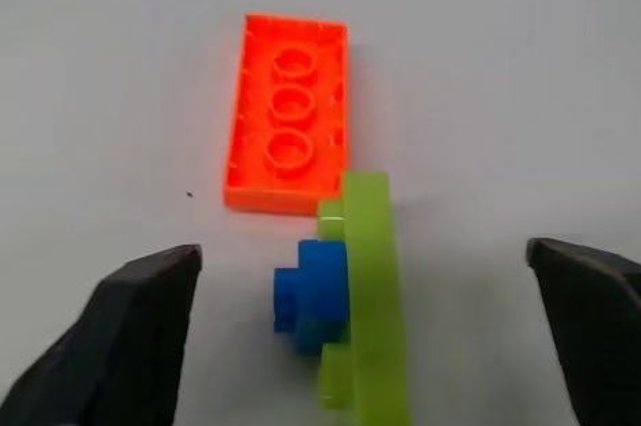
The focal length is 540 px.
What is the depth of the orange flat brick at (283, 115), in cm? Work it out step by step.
Physical span ~ 3.3 cm
Edge pixels: (233, 110), (348, 122)
Apparent span = sqrt((348 - 233)**2 + (122 - 110)**2) = 116 px
Depth = focal length * physical span / apparent span = 540 * 3.3 / 116 = 15.4 cm
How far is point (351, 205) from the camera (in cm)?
12.0
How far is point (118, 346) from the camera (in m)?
0.066
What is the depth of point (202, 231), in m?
0.145
